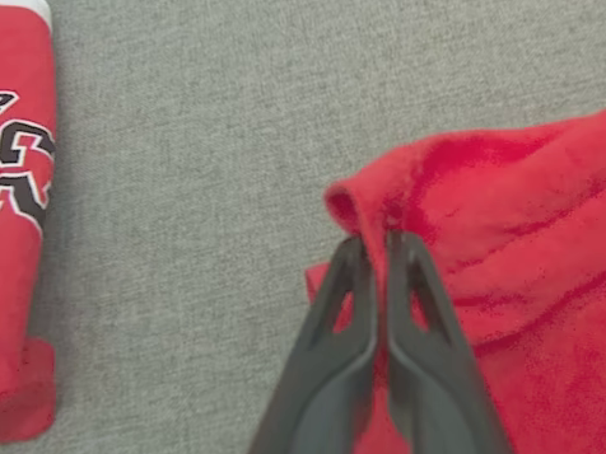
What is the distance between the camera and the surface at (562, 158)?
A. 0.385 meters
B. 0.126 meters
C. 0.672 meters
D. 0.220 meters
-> B. 0.126 meters
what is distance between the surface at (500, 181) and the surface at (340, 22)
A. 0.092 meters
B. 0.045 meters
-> A. 0.092 meters
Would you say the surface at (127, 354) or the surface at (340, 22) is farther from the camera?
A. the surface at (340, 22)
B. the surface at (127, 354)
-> A. the surface at (340, 22)
